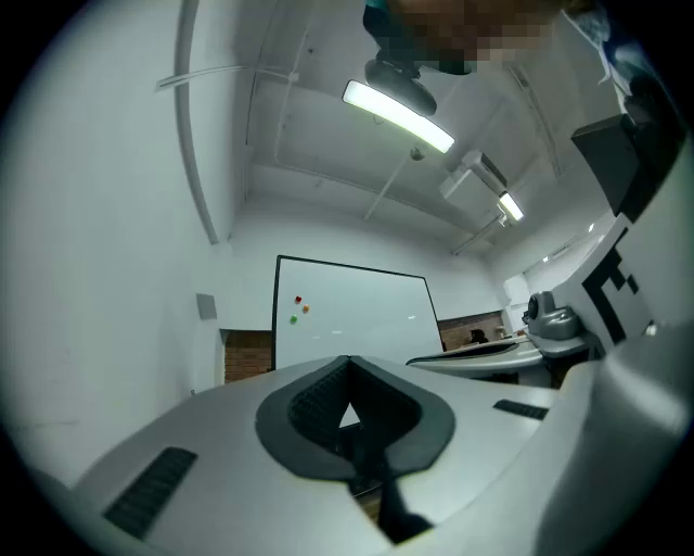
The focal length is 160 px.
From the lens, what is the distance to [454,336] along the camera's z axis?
2.258m

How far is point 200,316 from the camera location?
1.028 m

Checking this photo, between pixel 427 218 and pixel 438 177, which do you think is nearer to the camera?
pixel 438 177

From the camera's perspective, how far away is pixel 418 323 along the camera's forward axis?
1.090 metres

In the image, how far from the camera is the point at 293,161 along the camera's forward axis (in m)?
1.698

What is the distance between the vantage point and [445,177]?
2036 millimetres

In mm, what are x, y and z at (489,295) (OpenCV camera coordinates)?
(3466, 432, 3264)

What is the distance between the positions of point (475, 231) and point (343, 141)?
3425mm

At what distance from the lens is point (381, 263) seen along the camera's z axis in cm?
215.5

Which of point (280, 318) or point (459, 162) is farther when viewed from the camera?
point (459, 162)

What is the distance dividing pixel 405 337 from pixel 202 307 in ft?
4.937

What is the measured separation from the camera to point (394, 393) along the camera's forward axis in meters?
0.063

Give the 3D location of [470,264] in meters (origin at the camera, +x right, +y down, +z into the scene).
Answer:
(2.968, -0.337, 3.437)

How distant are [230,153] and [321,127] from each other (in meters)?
0.991

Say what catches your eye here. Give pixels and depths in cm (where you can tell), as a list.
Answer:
- ceiling lamp (398,116)
- coloured magnets (306,308): 79.1 cm

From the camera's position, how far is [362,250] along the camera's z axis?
212.5 centimetres

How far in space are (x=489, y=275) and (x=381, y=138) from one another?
4554 mm

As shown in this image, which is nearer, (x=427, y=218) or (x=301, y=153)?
(x=301, y=153)
